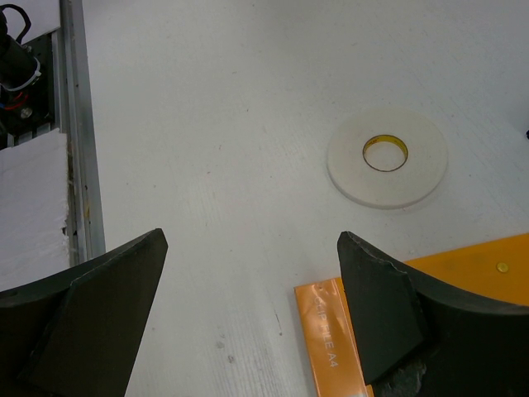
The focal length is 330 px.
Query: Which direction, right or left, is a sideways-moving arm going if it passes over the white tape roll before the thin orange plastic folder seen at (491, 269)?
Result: right
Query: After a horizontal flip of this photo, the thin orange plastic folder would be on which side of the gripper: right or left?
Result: left
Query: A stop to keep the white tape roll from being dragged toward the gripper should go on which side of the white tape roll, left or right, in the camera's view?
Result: left
